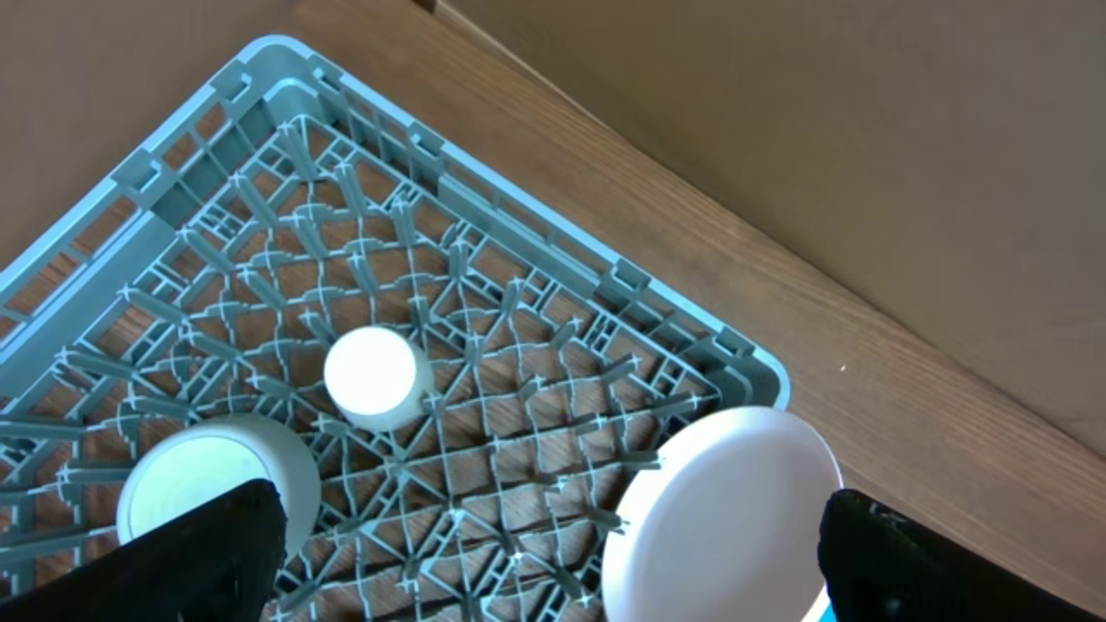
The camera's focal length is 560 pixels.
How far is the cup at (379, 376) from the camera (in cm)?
34.9
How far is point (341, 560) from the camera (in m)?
0.423
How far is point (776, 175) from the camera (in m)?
0.496
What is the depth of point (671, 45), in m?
0.447
